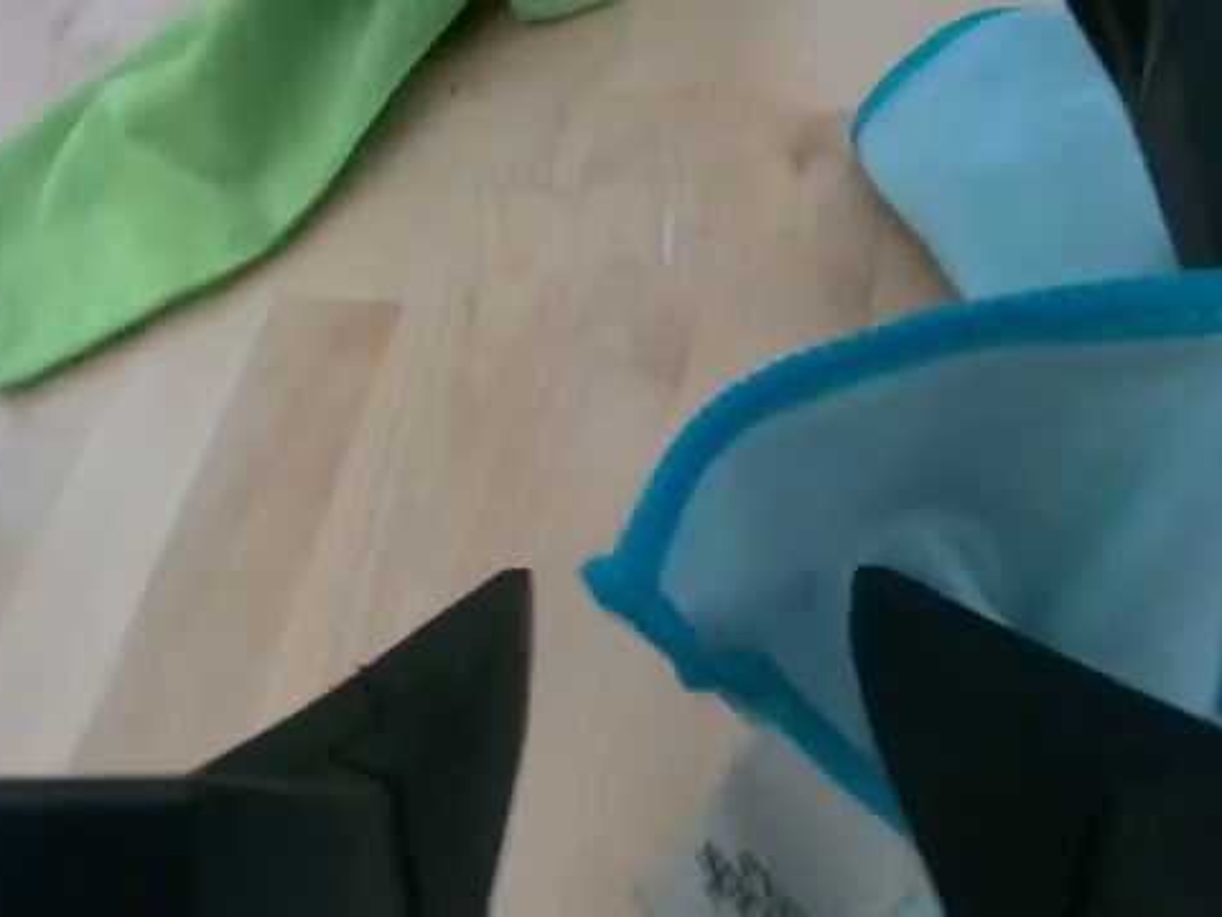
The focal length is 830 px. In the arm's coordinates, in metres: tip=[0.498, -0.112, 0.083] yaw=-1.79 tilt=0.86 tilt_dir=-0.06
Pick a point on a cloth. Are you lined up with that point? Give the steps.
Cloth: at (1017, 447)
Spot straight below the gripper: (696, 608)
Offset right in the image ≈ 0.039 m
Offset up in the image ≈ 0.011 m
Image right, in the arm's axes = (cos(yaw), sin(yaw)) = (cos(-1.79), sin(-1.79)) = (-0.217, -0.976)
Image up, in the arm's axes = (-sin(yaw), cos(yaw)) = (0.976, -0.217)
Move = offset right * image right + offset up * image up = 0.039 * (-0.217, -0.976) + 0.011 * (0.976, -0.217) = (0.002, -0.040) m
Target = tip + move = (0.498, -0.112) + (0.002, -0.040) = (0.500, -0.152) m
Distance to move = sqrt(0.002^2 + (-0.040)^2) = 0.040 m
Lined up (within 0.02 m)? 0.040 >= 0.02, so no
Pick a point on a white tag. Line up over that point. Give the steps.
White tag: at (793, 854)
Spot straight below the gripper: (696, 608)
Offset right in the image ≈ 0.011 m
Offset up in the image ≈ -0.025 m
Image right, in the arm's axes = (cos(yaw), sin(yaw)) = (cos(-1.79), sin(-1.79)) = (-0.217, -0.976)
Image up, in the arm's axes = (-sin(yaw), cos(yaw)) = (0.976, -0.217)
Move = offset right * image right + offset up * image up = 0.011 * (-0.217, -0.976) + (-0.025) * (0.976, -0.217) = (-0.027, -0.005) m
Target = tip + move = (0.498, -0.112) + (-0.027, -0.005) = (0.471, -0.117) m
Distance to move = sqrt((-0.027)^2 + (-0.005)^2) = 0.027 m
Already lined up (within 0.02 m)? 0.027 >= 0.02, so no
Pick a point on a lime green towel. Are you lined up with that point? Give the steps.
Lime green towel: at (169, 169)
Spot straight below the gripper: (696, 608)
Offset right in the image ≈ -0.180 m
Offset up in the image ≈ 0.189 m
Image right, in the arm's axes = (cos(yaw), sin(yaw)) = (cos(-1.79), sin(-1.79)) = (-0.217, -0.976)
Image up, in the arm's axes = (-sin(yaw), cos(yaw)) = (0.976, -0.217)
Move = offset right * image right + offset up * image up = -0.180 * (-0.217, -0.976) + 0.189 * (0.976, -0.217) = (0.224, 0.135) m
Target = tip + move = (0.498, -0.112) + (0.224, 0.135) = (0.722, 0.023) m
Distance to move = sqrt(0.224^2 + 0.135^2) = 0.262 m
Lined up (within 0.02 m)? 0.262 >= 0.02, so no
